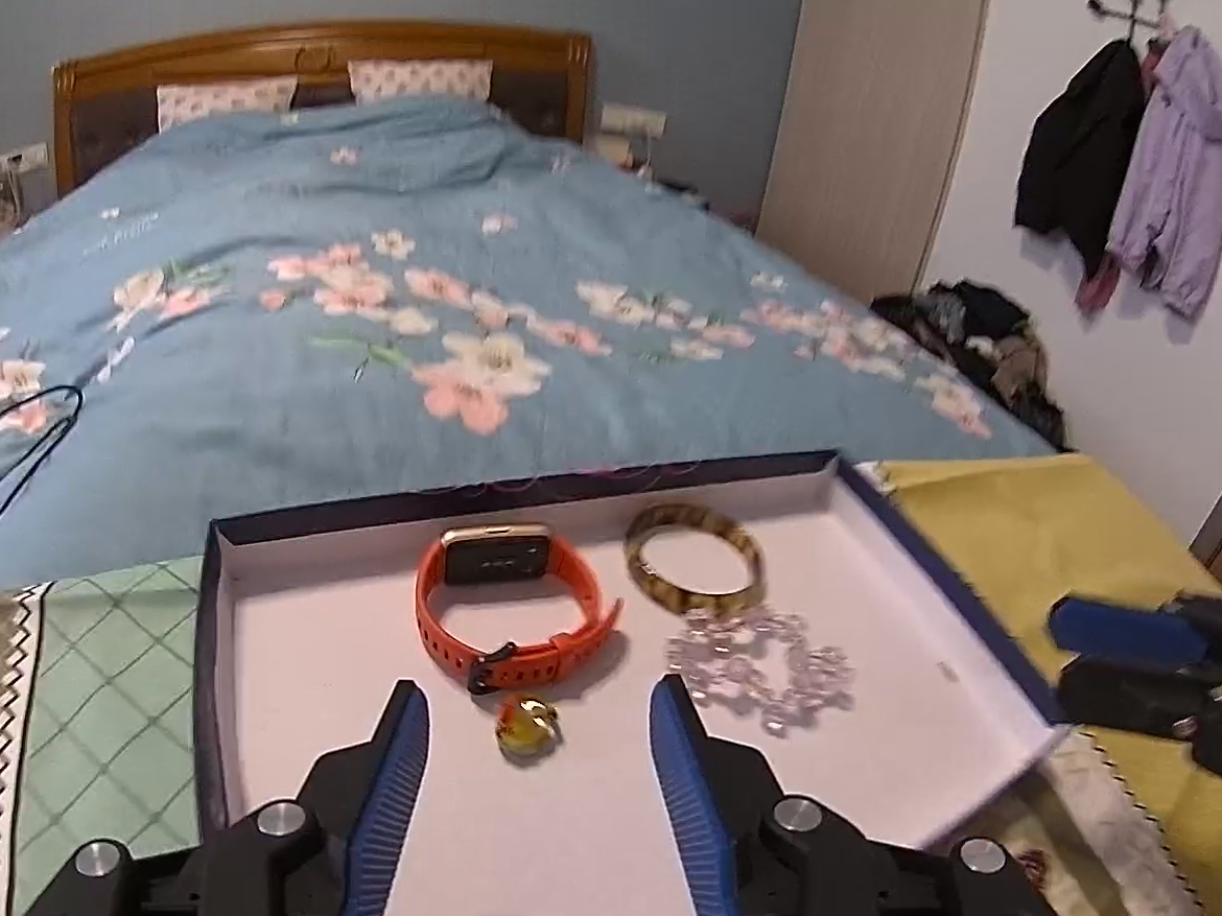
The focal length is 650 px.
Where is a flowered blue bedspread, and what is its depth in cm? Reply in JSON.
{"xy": [249, 322], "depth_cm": 49.2}
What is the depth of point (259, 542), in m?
0.225
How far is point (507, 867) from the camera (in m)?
0.166
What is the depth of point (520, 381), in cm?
51.3
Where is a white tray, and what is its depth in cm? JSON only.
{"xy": [539, 897], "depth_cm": 15.9}
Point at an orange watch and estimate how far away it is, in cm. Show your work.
Location: (516, 553)
Edge pixels: (444, 534), (566, 674)
Apparent size = sqrt((566 - 444)^2 + (674 - 534)^2) = 186 px
True size: about 6.7 cm
Distance = focal length * true size / apparent size = 650 * 6.7 / 186 = 23.4 cm
